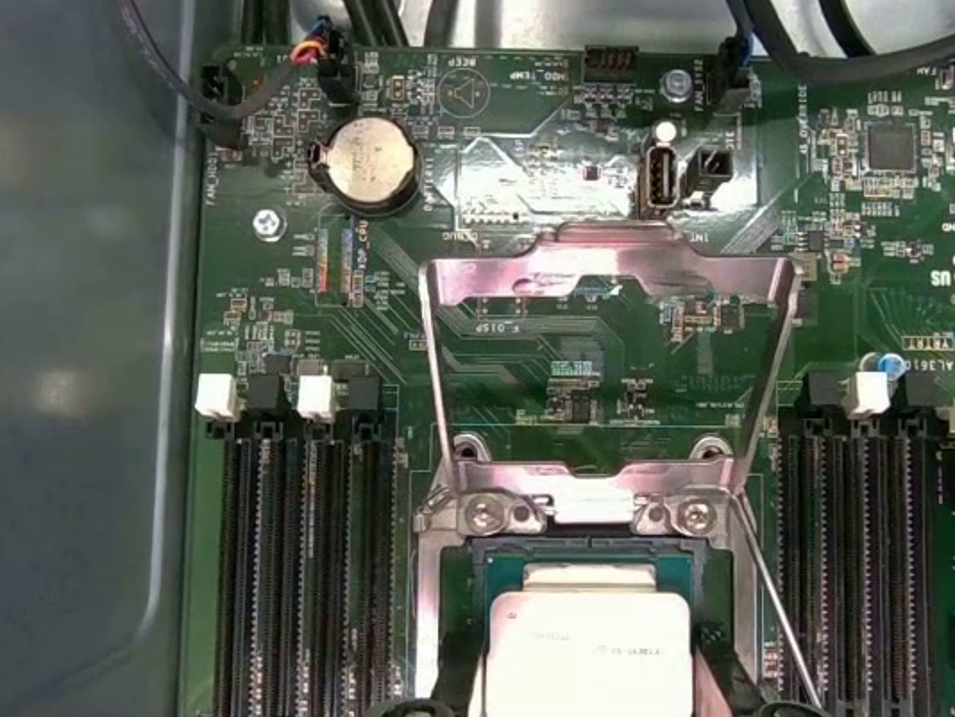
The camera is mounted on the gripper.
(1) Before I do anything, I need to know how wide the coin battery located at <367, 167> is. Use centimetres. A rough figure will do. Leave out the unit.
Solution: 2
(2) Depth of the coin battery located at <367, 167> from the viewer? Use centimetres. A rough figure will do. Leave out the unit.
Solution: 16
